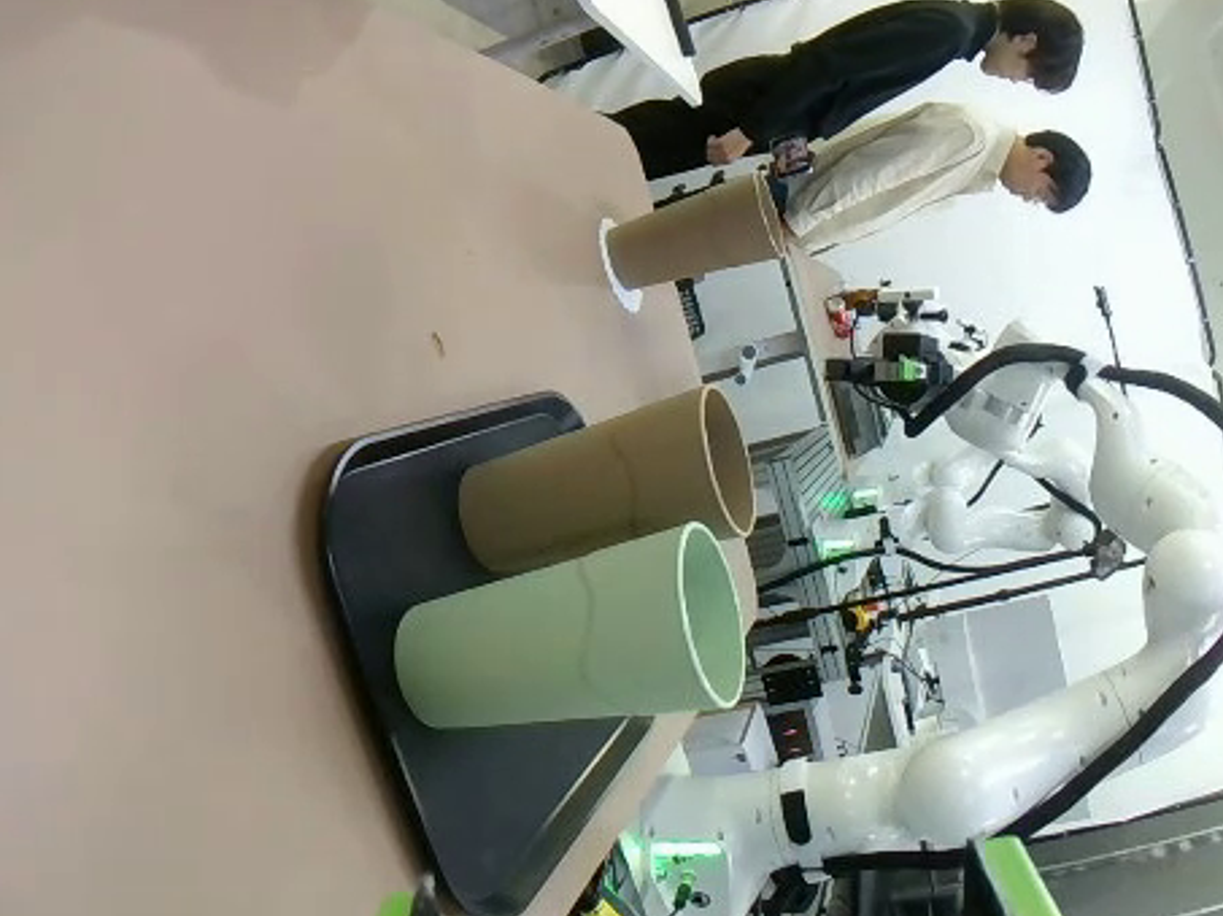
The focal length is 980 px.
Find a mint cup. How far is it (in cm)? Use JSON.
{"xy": [614, 630], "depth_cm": 40.8}
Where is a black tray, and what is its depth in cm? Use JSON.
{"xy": [500, 798], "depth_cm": 52.5}
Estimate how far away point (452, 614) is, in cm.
44.4
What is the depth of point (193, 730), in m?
0.323
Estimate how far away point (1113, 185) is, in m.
3.047
